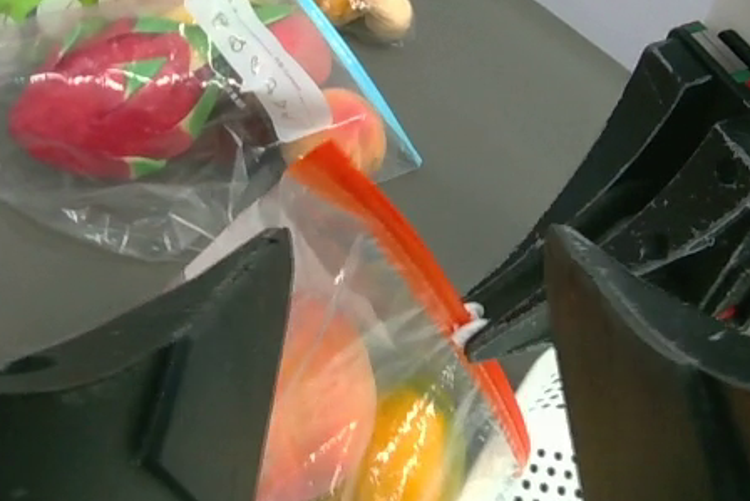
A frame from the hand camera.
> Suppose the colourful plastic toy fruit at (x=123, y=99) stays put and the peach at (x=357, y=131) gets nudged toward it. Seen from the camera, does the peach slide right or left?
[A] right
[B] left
B
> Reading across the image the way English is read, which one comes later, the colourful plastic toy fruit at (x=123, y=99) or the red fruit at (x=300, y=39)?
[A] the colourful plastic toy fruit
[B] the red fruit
B
